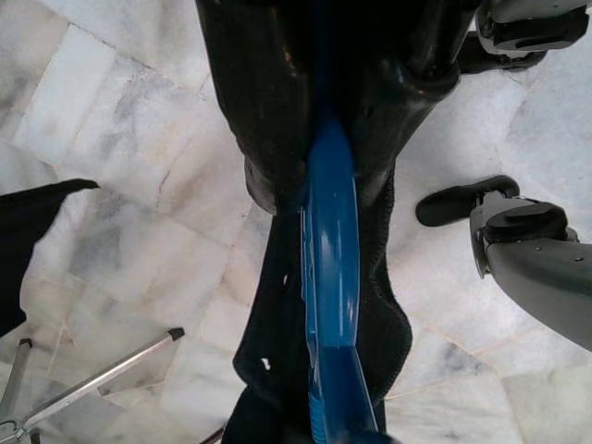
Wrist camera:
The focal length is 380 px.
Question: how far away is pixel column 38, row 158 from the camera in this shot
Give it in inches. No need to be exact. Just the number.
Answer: 29

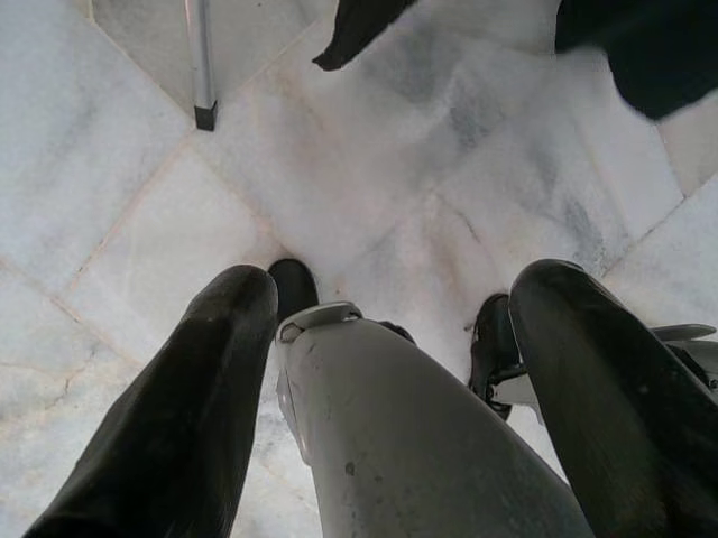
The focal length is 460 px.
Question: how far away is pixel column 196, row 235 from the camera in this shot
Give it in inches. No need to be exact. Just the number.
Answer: 24

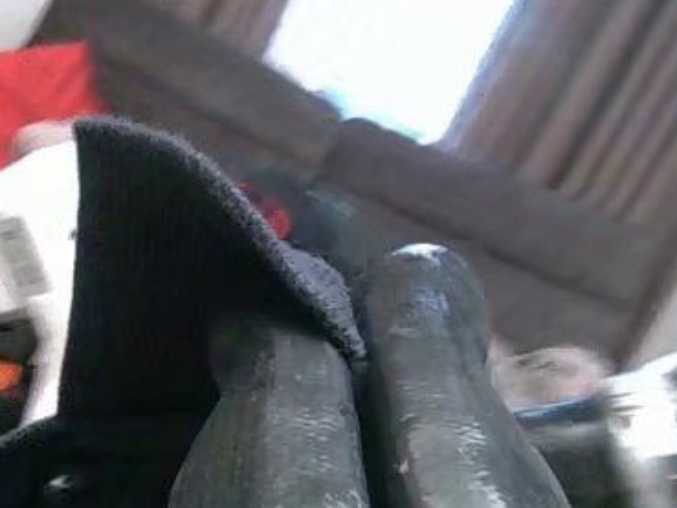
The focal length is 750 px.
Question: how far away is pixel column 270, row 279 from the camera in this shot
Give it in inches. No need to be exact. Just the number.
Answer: 3

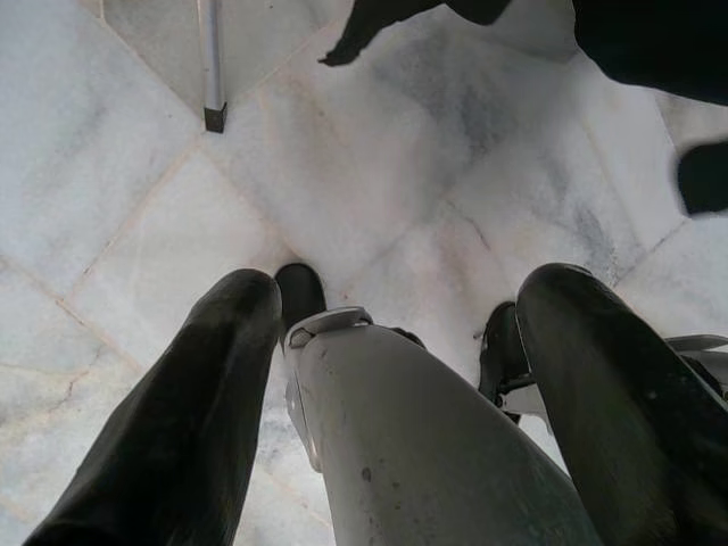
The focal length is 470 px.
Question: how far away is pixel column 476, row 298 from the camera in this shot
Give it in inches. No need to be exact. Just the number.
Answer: 26

